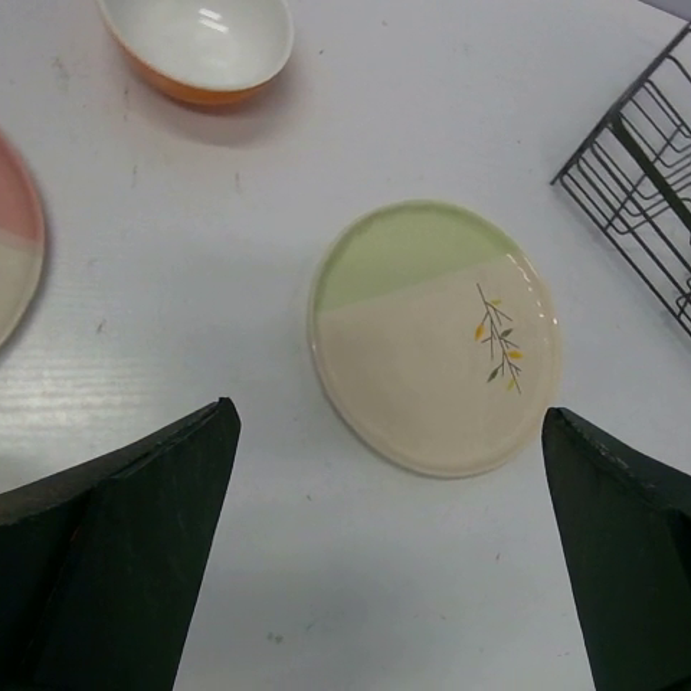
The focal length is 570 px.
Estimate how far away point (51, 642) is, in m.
0.074
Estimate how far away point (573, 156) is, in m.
0.491
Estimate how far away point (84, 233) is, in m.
0.339
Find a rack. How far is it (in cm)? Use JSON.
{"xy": [683, 176], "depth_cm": 60.5}
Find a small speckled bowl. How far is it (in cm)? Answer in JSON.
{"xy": [203, 51], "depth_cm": 38.6}
